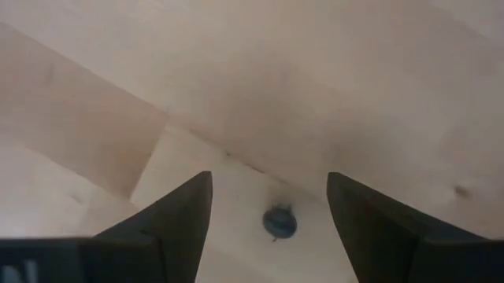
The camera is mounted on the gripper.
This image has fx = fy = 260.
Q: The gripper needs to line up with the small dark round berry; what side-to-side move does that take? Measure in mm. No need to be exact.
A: right 3mm
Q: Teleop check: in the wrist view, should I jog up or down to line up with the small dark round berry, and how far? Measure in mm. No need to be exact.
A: down 22mm
